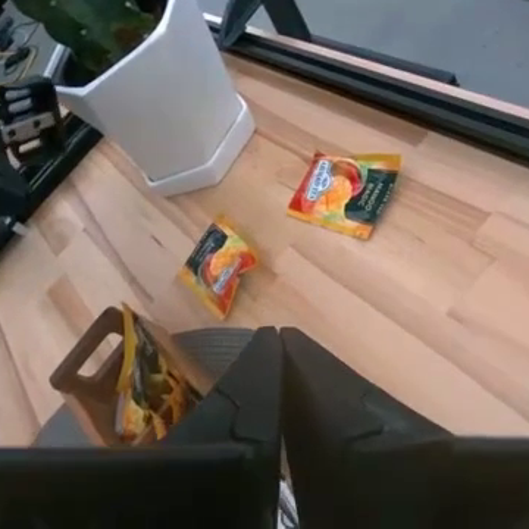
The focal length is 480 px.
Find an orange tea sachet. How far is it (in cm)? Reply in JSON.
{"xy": [346, 188], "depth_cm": 35.7}
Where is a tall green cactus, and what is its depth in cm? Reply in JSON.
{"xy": [100, 28], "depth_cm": 35.2}
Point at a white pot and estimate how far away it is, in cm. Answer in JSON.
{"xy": [162, 103], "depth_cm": 36.8}
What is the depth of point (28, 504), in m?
0.04
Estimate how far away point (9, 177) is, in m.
0.25
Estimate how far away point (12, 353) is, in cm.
47.6
